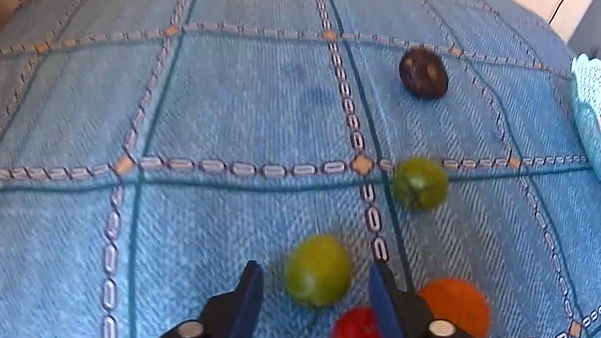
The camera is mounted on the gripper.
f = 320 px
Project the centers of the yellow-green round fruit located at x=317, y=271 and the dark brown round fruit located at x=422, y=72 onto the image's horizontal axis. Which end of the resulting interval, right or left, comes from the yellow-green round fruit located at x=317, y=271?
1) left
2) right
1) left
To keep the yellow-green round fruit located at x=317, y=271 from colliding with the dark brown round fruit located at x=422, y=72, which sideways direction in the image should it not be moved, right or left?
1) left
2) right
2) right
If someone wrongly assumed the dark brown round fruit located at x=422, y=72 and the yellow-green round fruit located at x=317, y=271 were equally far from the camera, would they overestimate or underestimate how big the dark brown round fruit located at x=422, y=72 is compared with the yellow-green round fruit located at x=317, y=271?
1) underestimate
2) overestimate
1) underestimate
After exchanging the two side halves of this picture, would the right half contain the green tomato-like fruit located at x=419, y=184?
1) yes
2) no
2) no
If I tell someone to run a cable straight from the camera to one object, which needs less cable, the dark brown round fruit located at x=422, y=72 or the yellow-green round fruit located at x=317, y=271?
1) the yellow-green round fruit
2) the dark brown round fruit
1) the yellow-green round fruit
